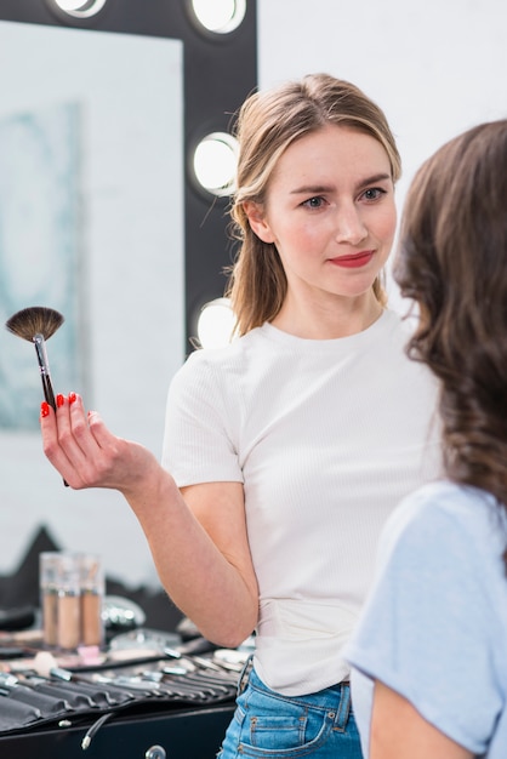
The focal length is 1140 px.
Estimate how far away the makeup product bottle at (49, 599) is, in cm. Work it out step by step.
Opposite edges: (48, 552), (48, 645)
Physical span ≈ 16.5 cm
Span in the image = 645 − 552 = 93 px
Depth = focal length × physical span ÷ span in the image = 1140 × 16.5 ÷ 93 = 202.3 cm
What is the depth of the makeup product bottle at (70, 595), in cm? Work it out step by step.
Opposite edges: (69, 554), (68, 649)
Physical span ≈ 16.7 cm
Span in the image = √((69 − 68)² + (649 − 554)²) = 95 px
Depth = focal length × physical span ÷ span in the image = 1140 × 16.7 ÷ 95 = 200.4 cm
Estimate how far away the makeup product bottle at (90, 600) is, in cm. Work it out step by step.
Opposite edges: (91, 555), (91, 646)
Physical span ≈ 16.2 cm
Span in the image = 646 − 555 = 91 px
Depth = focal length × physical span ÷ span in the image = 1140 × 16.2 ÷ 91 = 202.9 cm
